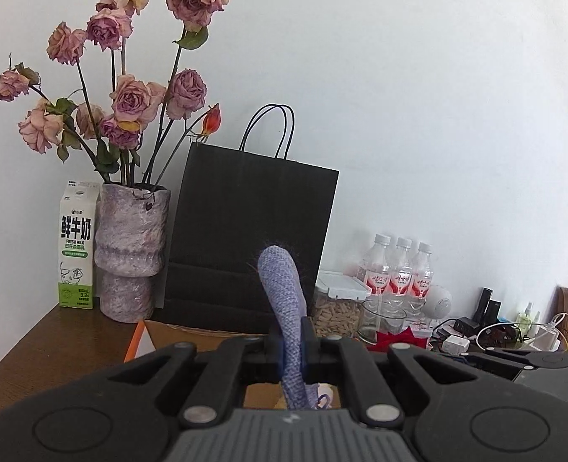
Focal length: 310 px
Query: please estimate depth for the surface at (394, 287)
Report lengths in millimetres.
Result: It's roughly 651 millimetres from the lens.
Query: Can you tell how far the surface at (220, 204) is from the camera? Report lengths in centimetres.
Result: The camera is 50.8 centimetres from the surface at (220, 204).
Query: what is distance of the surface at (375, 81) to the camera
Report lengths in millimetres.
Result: 624 millimetres from the camera.
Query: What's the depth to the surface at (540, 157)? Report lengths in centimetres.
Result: Approximately 75.2 centimetres.
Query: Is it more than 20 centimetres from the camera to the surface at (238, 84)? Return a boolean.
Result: True
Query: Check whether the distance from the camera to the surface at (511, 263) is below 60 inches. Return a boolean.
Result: True
